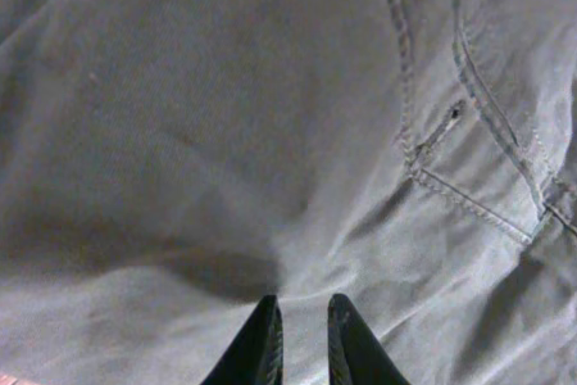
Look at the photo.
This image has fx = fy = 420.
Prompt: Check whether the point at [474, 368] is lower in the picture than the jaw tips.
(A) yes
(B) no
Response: A

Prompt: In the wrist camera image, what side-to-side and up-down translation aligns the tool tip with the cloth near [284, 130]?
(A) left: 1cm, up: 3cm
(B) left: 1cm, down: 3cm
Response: A

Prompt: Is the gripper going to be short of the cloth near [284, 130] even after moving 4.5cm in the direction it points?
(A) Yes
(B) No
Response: B

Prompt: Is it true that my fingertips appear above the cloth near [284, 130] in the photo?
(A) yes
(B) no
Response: B

